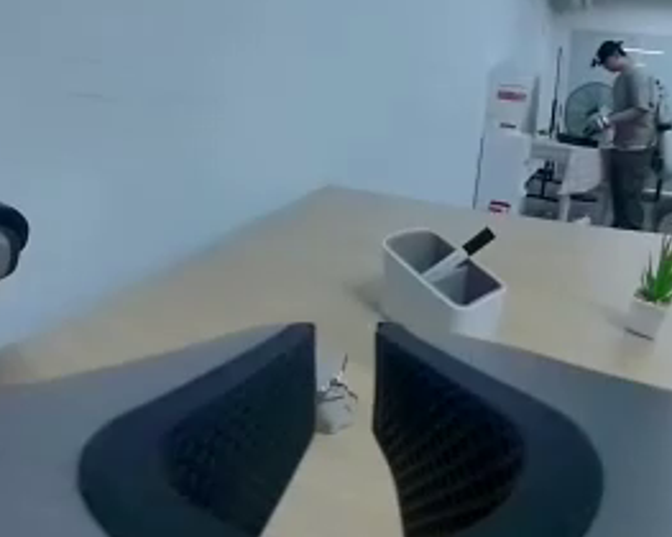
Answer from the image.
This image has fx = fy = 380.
lens-to-surface at (336,85) distance = 0.990 m.
the surface at (129,162) distance from lens = 0.608 m.
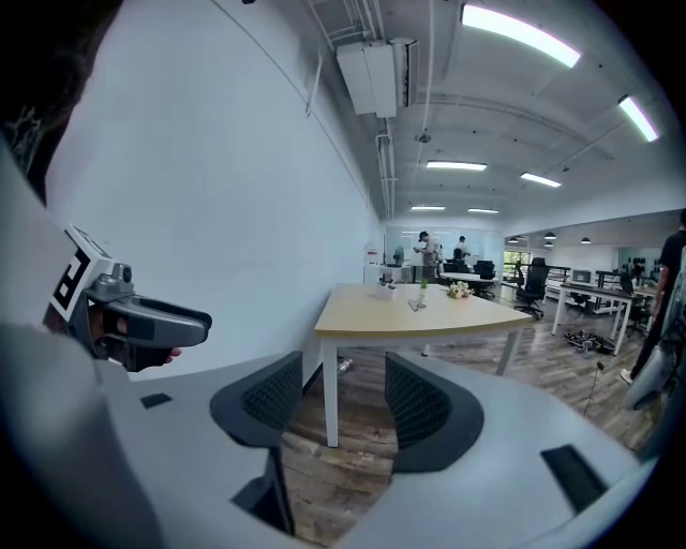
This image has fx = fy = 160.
lens-to-clip at (415,305) distance = 0.778 m.
the surface at (414,165) distance from lens = 3.791 m.
